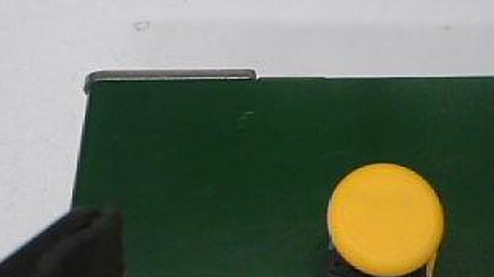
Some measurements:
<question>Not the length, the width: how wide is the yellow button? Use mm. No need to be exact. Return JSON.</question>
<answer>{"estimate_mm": 41}</answer>
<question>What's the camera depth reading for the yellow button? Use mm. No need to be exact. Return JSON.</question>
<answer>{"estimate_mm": 278}</answer>
